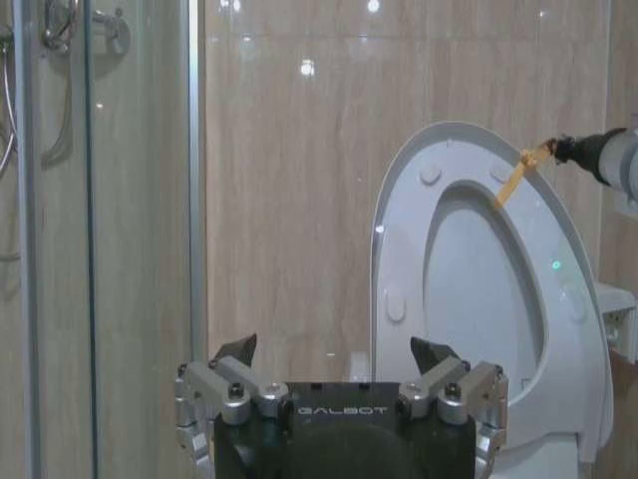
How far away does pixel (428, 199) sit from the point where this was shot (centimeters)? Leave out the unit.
58.9
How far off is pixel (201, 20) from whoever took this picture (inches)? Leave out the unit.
33.0
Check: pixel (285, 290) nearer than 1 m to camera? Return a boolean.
True
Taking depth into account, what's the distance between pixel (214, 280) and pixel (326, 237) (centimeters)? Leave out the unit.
31.2
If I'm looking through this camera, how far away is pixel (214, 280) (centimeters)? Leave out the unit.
86.5
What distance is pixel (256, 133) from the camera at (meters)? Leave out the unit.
0.868
